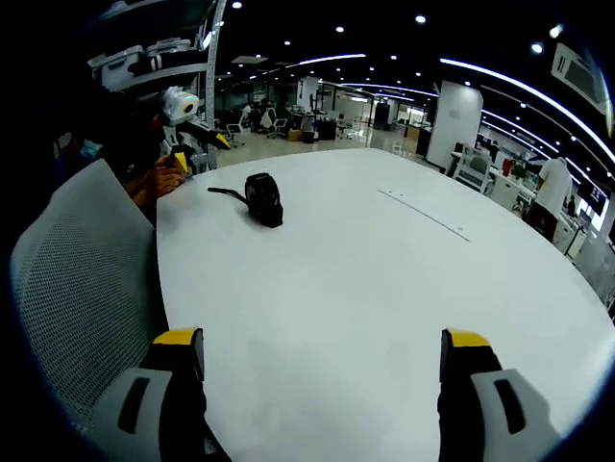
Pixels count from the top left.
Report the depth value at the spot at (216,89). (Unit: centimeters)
approx. 453.1 centimeters

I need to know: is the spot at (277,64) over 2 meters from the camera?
yep

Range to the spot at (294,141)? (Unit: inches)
approx. 173.3 inches

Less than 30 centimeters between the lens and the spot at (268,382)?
yep

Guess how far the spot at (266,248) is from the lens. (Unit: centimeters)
approx. 33.8 centimeters

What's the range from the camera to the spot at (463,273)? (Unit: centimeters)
approx. 31.8 centimeters

